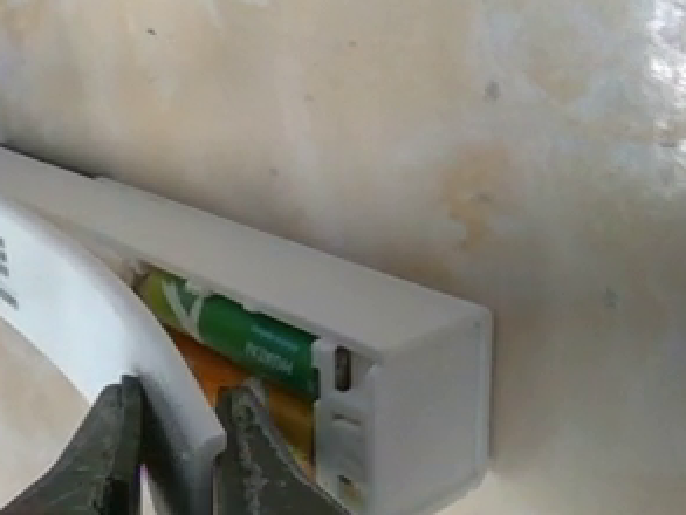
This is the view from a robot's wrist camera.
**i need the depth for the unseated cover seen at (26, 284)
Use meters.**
0.182 m

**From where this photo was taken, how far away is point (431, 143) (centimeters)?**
14.3 cm

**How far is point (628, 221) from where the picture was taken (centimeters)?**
12.4 cm

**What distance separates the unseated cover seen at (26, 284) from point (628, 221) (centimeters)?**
10.9 cm

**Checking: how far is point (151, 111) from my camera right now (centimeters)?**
19.1 cm

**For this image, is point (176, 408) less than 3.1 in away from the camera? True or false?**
False

